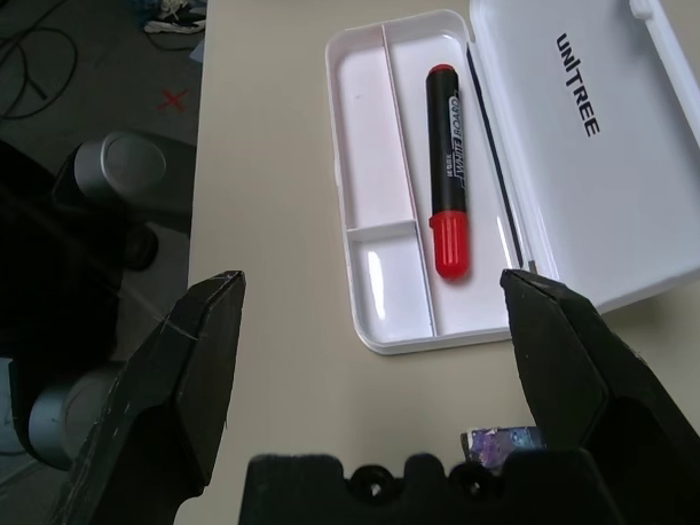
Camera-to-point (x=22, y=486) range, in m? Roughly 0.972 meters.
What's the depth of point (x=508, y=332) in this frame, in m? Roughly 0.201 meters.
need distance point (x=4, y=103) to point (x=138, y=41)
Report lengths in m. Roughly 0.463 meters.
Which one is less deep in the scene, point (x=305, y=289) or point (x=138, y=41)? Point (x=305, y=289).
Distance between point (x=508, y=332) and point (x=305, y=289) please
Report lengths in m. Roughly 0.100 meters.
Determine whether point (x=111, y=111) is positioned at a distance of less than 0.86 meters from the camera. No.
